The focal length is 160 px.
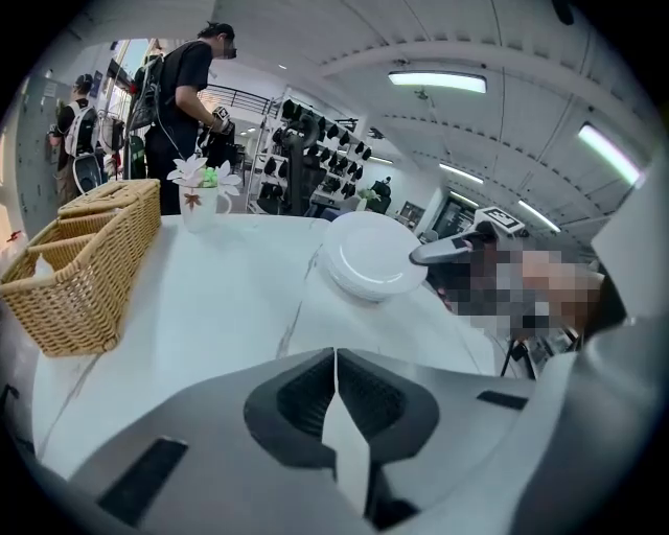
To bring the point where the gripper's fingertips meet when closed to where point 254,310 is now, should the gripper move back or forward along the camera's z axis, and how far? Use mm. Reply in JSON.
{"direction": "forward", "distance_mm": 70}

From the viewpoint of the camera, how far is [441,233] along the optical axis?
4146 millimetres

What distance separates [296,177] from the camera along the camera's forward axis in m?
0.606

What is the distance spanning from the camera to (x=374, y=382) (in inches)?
2.56

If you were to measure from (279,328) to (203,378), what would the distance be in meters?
0.095

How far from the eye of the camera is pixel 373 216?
26.0 cm

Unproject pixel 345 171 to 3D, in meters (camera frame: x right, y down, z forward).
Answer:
(0.260, -2.067, 2.991)

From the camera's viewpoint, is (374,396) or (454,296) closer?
(374,396)

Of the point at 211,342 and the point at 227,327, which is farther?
the point at 227,327

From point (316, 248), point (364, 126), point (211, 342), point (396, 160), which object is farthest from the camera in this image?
point (396, 160)

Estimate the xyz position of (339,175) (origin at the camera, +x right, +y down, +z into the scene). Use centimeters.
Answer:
(12.9, -201.9, 304.2)

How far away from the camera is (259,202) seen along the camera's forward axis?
5.872ft

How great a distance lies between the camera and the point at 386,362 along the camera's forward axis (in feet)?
0.270

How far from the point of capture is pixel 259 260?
26.7 centimetres

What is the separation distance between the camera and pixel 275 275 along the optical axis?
0.250m

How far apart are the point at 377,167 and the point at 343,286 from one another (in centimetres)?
548.7

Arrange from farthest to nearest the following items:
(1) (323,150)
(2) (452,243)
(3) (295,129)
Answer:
(1) (323,150)
(3) (295,129)
(2) (452,243)

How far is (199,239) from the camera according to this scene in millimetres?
249

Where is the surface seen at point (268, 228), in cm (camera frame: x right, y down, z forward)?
(-17.1, -10.9, 38.8)

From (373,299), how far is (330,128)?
3128mm

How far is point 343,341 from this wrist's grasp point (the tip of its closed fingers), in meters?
0.087

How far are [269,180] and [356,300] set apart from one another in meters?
2.575

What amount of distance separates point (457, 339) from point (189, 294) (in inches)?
18.26

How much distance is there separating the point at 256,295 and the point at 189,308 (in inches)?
3.41

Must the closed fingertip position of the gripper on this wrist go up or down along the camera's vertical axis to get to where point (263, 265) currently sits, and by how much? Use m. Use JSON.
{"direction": "up", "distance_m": 0.060}

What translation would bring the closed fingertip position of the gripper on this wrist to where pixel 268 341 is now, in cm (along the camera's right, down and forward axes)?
(-7.8, 2.4, 4.5)
